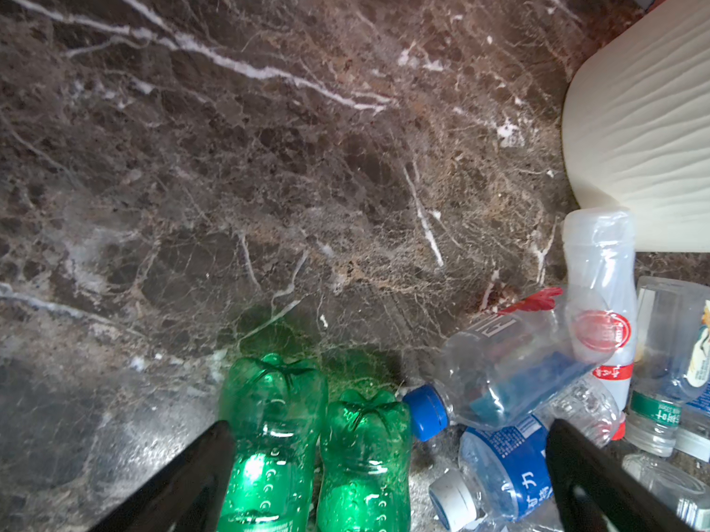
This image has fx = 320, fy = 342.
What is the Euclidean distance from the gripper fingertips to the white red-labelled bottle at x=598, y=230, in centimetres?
Approx. 26.4 cm.
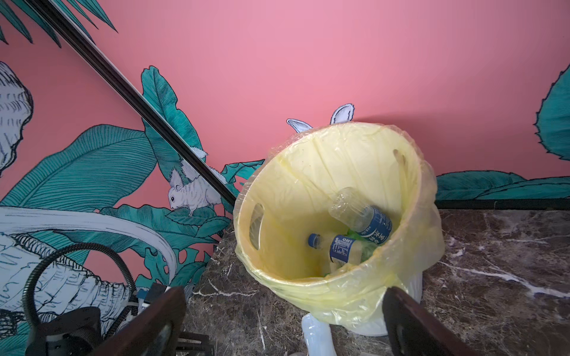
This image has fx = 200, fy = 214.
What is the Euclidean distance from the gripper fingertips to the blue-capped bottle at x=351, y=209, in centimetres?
Approx. 33.2 cm.
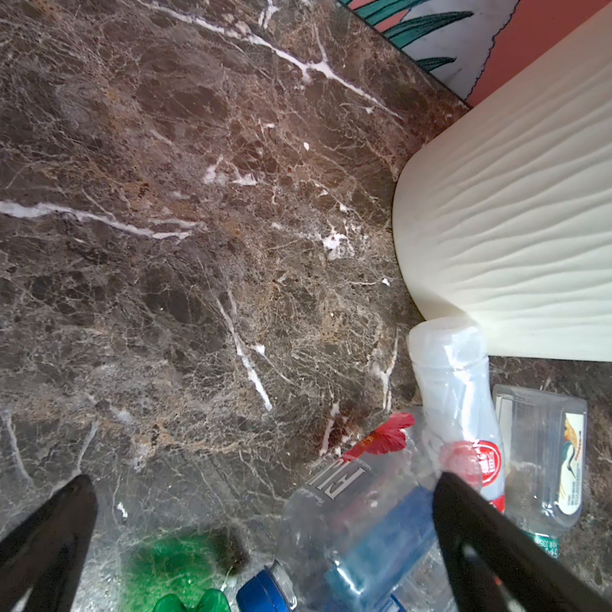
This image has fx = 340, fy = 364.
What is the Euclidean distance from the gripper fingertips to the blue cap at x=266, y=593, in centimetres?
Approx. 14.1 cm.
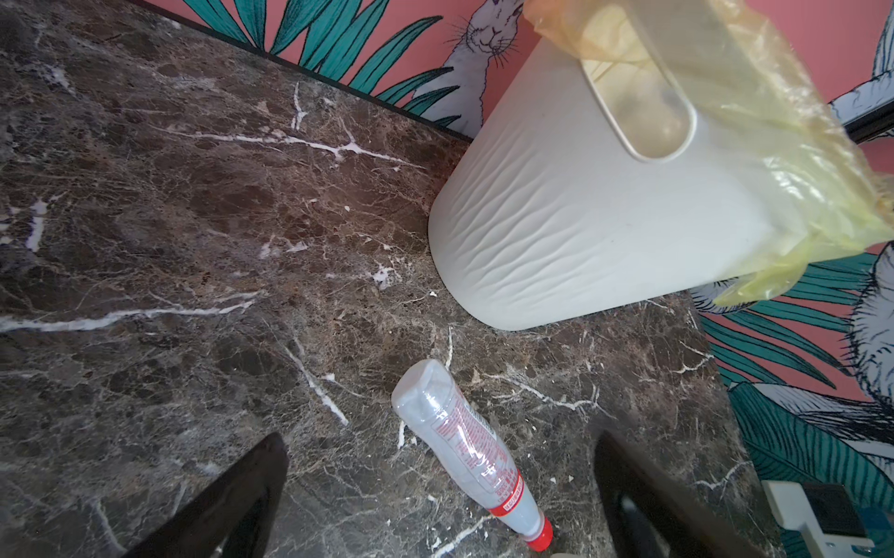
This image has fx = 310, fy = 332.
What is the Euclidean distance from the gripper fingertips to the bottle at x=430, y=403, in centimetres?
Approx. 17.0 cm.
